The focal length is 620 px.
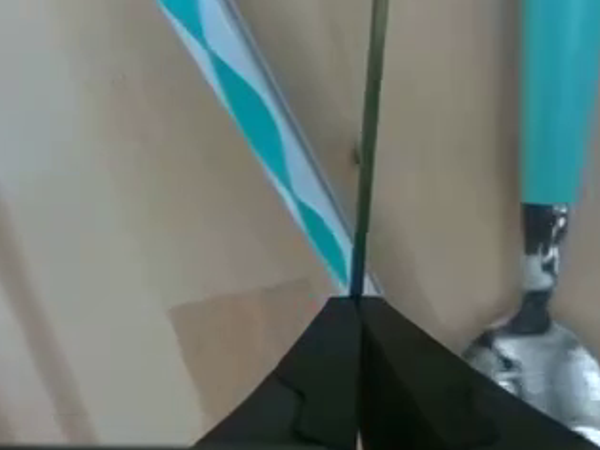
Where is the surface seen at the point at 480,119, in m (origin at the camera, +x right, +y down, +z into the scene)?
(0.037, -0.022, 0.128)

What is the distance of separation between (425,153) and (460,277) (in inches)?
1.15

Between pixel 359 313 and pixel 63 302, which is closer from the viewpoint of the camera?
pixel 359 313

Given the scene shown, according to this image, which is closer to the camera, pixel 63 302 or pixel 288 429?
pixel 288 429

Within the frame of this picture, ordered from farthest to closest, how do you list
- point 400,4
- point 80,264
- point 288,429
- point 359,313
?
1. point 80,264
2. point 400,4
3. point 359,313
4. point 288,429

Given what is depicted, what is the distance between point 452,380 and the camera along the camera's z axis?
73 mm

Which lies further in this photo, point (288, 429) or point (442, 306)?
point (442, 306)

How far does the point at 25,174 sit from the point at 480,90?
108 millimetres

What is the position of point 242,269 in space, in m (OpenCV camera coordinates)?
(-0.014, 0.011, 0.148)

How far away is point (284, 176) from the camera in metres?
0.12

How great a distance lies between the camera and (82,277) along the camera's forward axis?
0.16 meters

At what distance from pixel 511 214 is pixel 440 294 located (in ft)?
0.08

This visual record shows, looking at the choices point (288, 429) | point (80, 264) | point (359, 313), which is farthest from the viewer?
point (80, 264)

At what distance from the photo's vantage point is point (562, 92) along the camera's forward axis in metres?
0.12

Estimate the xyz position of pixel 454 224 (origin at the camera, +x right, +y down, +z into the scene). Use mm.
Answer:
(34, 0, 136)

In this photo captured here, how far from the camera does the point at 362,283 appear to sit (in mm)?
140

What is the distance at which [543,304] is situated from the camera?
13.4 centimetres

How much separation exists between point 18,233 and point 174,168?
4.7cm

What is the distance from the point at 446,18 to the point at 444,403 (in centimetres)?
8.3

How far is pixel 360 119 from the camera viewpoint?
132mm

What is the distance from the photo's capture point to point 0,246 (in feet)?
0.52

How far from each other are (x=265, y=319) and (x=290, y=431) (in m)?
0.09

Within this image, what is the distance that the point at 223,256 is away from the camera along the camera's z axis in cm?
14.8
